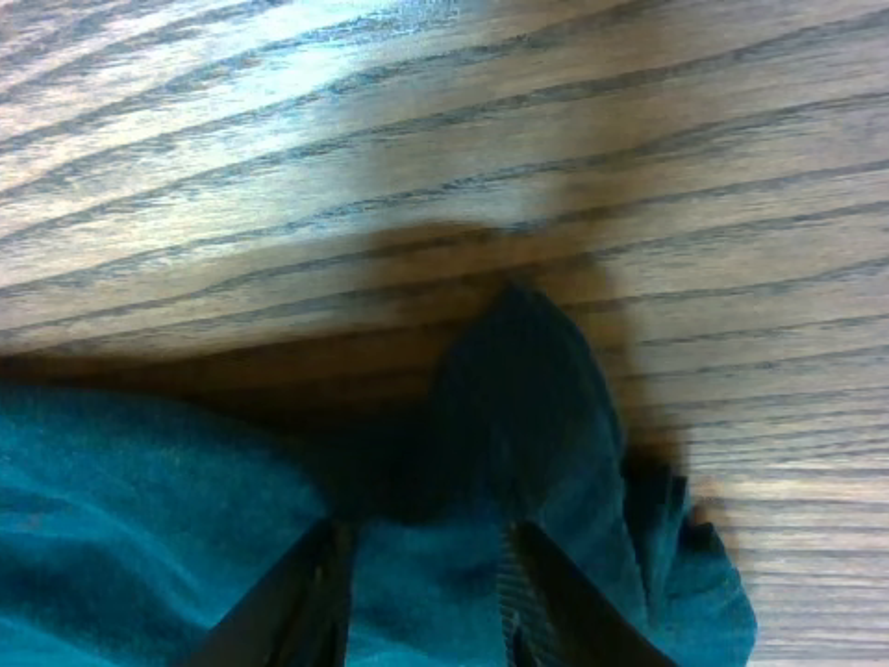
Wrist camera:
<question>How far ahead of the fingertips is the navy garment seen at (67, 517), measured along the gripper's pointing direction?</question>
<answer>41 mm</answer>
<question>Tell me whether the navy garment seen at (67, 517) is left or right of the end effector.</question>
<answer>Left</answer>
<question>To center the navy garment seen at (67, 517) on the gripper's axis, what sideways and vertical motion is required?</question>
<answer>Left by 87 mm, down by 31 mm</answer>
